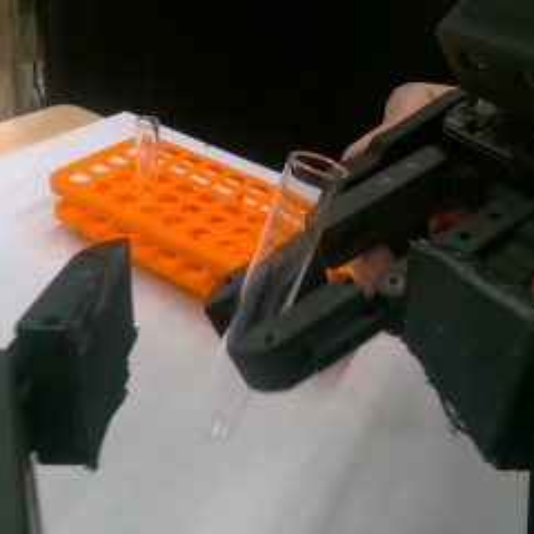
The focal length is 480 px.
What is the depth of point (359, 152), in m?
0.16
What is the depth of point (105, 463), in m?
0.24
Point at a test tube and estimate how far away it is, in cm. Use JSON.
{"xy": [312, 176], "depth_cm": 11.5}
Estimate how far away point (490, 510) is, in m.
0.25
